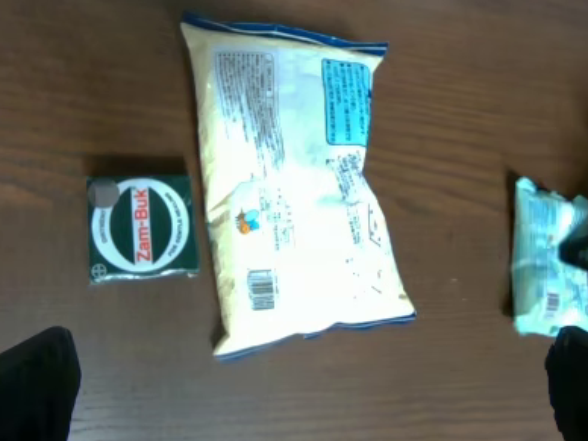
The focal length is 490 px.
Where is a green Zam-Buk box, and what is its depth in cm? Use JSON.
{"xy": [140, 228], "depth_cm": 29.3}
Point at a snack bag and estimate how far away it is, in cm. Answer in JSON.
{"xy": [297, 212], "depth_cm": 30.7}
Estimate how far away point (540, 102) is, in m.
0.455
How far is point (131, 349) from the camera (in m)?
0.303
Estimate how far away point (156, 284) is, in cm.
31.5
